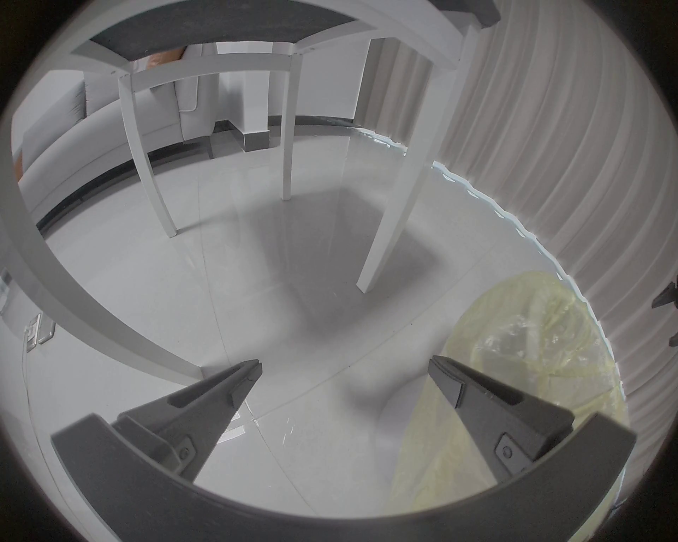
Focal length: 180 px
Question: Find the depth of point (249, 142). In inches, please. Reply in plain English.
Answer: Point (249, 142) sits about 29.2 in away.

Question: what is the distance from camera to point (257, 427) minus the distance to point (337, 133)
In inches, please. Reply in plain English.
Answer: Estimated -44.7 in.

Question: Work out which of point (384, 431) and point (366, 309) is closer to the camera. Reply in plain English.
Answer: Point (384, 431) sits closer.

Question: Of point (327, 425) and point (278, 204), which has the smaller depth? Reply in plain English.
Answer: Point (327, 425), by the look of it.

